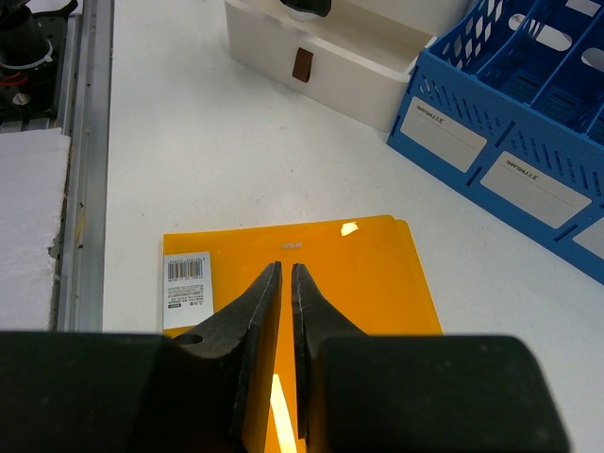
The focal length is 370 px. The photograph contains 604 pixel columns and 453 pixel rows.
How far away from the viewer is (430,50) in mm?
350

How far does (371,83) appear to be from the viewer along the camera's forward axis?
16.50 inches

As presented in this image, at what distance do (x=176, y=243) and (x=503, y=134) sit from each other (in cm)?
32.6

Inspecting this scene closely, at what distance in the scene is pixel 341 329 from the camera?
0.276ft

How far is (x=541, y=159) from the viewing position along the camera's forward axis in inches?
13.00

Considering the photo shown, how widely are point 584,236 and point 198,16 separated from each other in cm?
58.6

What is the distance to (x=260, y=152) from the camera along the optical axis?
0.433m

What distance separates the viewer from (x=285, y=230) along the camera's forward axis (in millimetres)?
379

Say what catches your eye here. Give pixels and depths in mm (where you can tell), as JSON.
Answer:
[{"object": "barcode label", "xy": [187, 280], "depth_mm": 338}, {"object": "orange folder", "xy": [311, 264]}]

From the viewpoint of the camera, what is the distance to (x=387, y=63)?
0.496 metres

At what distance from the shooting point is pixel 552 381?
3.1cm

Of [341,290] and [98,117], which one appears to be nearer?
[341,290]

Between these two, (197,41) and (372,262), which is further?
(197,41)

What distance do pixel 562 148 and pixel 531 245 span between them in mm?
120

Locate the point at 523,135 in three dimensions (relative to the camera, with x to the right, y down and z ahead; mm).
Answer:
(198, -87, 328)

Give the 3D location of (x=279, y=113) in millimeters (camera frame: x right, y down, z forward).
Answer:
(-29, -150, 468)

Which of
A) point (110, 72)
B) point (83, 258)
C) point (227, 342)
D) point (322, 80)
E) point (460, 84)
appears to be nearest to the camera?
point (227, 342)

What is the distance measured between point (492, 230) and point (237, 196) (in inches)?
10.97
